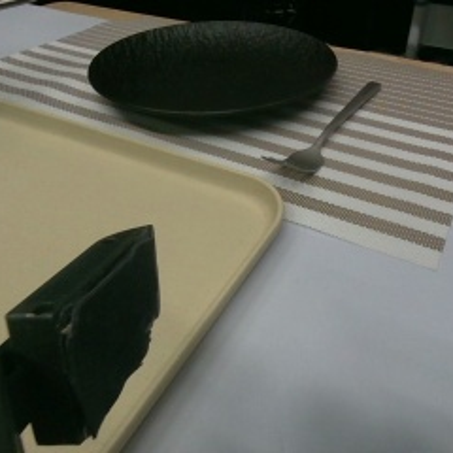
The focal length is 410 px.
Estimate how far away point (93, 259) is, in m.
0.07
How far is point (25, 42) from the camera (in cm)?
44.4
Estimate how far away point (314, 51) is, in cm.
37.4
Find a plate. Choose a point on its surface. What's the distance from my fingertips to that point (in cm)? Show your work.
Where the fingertips would meet: pixel (320, 249), depth ≈ 11.2 cm
Plate: pixel (210, 63), depth ≈ 38.1 cm
Forward = object depth − fingertip depth = 38.1 − 11.2 = 26.9 cm
Right of the fingertips ≈ -8.1 cm
Down from the fingertips ≈ -15.8 cm
Straight-line distance = √(forward² + right² + down²) = √(26.9² + (-8.1)² + (-15.8)²) = 32.2 cm
